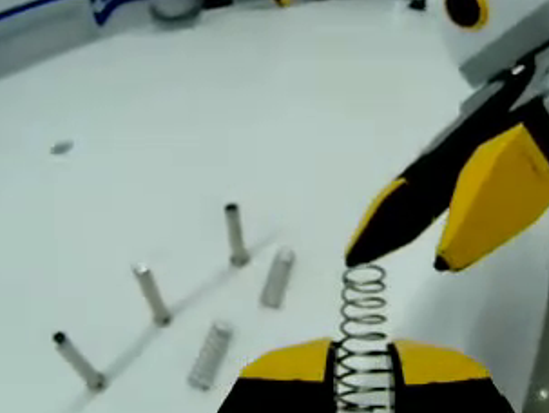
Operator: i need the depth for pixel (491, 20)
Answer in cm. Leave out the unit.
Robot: 15.0
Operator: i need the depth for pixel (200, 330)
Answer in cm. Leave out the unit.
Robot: 27.3
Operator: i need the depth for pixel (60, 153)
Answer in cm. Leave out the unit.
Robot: 48.3
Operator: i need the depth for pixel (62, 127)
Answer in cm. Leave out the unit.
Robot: 54.7
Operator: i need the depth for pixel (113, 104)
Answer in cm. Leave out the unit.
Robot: 60.2
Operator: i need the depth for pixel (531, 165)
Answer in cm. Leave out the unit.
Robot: 11.5
